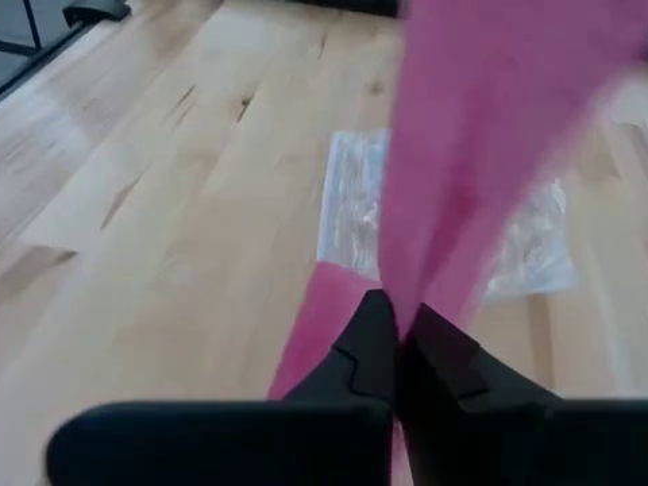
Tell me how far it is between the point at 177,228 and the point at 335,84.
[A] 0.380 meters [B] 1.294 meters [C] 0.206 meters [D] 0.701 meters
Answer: [C] 0.206 meters
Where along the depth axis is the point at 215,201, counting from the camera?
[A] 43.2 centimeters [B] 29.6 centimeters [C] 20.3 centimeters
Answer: [B] 29.6 centimeters
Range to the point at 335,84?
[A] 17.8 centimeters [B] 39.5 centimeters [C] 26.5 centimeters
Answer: [B] 39.5 centimeters
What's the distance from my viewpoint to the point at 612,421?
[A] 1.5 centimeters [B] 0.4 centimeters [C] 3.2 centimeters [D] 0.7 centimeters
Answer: [C] 3.2 centimeters
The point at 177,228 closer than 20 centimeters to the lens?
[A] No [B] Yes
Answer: [A] No
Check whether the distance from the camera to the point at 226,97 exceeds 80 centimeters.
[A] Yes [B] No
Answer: [B] No
